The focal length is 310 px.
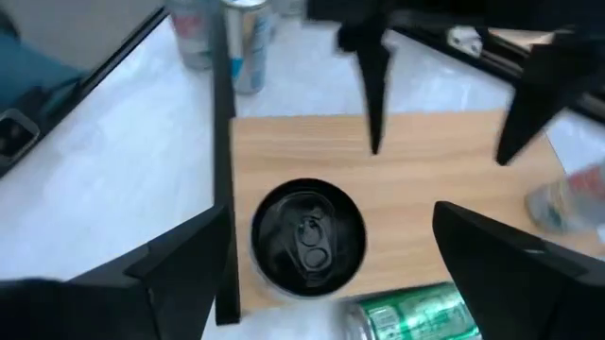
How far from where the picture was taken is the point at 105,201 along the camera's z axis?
0.33 meters

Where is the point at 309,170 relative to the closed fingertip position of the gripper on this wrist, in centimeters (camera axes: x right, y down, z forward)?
(-0.2, -1.8, 21.7)

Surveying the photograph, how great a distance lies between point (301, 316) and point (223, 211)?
25.8 cm

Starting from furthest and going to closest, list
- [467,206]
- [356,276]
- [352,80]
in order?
[352,80]
[467,206]
[356,276]

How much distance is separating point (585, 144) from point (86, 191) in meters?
0.68

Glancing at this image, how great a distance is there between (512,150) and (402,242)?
0.15 meters

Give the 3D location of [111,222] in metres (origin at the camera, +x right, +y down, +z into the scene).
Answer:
(-0.204, 0.057, 0.325)

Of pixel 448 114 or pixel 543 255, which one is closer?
pixel 543 255

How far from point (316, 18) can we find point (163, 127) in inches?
11.56

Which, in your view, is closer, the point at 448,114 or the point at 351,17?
the point at 351,17

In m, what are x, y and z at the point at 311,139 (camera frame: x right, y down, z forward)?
(0.011, -0.034, 0.340)

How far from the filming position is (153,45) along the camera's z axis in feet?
1.37

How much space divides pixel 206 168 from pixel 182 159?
30 millimetres

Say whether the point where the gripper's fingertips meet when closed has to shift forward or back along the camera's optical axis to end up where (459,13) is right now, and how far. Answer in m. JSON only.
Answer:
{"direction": "forward", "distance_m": 0.034}

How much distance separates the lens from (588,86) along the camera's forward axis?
0.496ft

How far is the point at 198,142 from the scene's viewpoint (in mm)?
373

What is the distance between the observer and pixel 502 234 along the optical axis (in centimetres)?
8.1

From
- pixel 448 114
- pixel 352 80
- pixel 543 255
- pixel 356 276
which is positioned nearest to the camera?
pixel 543 255

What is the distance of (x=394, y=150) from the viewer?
0.35 m

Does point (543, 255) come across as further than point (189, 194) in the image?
No

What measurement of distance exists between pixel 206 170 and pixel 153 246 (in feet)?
0.98

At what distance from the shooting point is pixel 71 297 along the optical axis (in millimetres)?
41

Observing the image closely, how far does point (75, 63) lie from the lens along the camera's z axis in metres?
0.39

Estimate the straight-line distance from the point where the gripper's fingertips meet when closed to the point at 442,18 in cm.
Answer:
11.4

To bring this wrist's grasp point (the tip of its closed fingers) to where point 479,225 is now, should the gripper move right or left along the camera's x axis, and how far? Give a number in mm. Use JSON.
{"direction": "right", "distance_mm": 41}

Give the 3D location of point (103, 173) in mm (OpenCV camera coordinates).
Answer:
(-224, 4, 343)

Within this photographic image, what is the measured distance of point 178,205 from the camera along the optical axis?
1.119 ft
